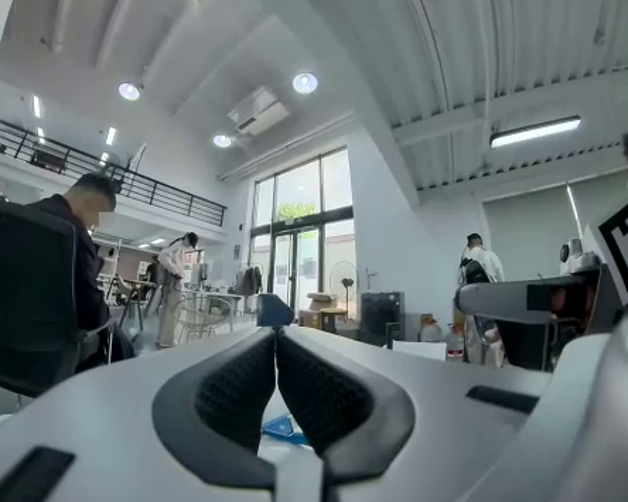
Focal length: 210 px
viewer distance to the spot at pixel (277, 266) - 6.03 m
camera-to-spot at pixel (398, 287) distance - 4.11 m
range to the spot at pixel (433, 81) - 1.67 m
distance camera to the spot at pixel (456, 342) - 2.99 m
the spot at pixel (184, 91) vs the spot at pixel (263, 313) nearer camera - the spot at pixel (263, 313)
